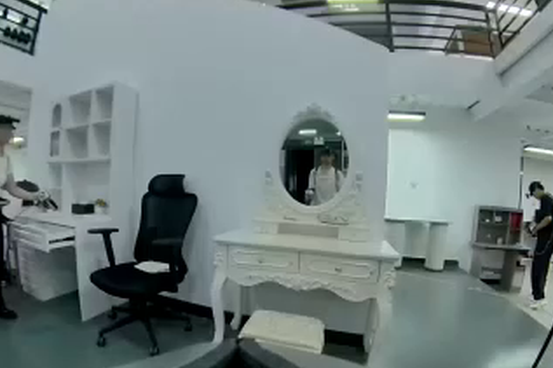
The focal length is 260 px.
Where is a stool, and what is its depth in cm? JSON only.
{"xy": [283, 330], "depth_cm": 111.6}
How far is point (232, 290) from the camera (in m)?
1.865
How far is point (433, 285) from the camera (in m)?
2.922
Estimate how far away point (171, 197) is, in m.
1.935
